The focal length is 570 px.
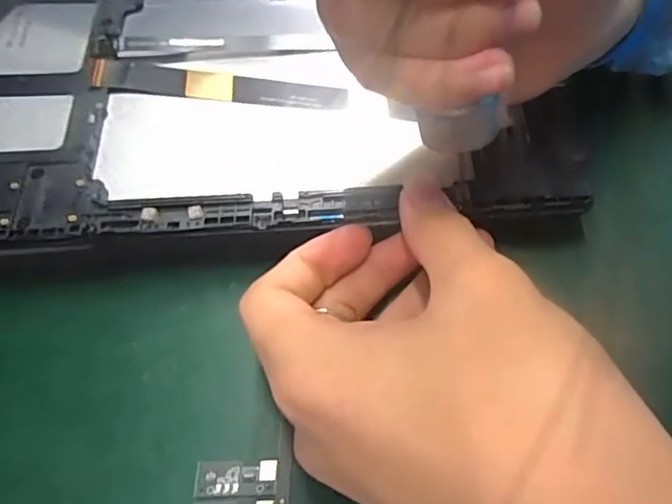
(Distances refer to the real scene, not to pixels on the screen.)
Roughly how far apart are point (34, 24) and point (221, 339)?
0.518 ft

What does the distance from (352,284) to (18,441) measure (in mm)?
118

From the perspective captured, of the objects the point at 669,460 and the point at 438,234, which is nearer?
the point at 669,460

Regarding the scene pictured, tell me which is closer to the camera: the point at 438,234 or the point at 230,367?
the point at 438,234

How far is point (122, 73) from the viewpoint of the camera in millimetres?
248

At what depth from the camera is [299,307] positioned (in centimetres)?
17.1

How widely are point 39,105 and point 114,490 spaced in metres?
0.15

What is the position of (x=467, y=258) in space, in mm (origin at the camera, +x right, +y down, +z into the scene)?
(38, 2, 159)

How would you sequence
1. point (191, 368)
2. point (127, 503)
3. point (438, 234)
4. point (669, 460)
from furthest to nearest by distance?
point (191, 368)
point (127, 503)
point (438, 234)
point (669, 460)

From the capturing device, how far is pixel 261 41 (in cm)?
25.0

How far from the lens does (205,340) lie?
220mm

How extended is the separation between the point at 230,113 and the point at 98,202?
2.35 inches

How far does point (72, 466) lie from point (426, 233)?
0.14m

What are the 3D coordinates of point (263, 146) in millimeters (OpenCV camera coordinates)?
(-28, -43, 242)

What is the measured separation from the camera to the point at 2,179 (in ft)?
0.75

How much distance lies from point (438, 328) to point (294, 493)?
0.274 feet

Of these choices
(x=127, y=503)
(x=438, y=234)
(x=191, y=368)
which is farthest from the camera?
(x=191, y=368)

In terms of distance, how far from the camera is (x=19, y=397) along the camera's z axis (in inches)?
8.43

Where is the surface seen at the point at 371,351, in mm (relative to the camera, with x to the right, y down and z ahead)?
(9, 25, 145)

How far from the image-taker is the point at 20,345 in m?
0.22

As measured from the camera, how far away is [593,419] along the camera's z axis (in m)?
0.12

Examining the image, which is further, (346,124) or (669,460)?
(346,124)

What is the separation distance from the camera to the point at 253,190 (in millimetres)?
245
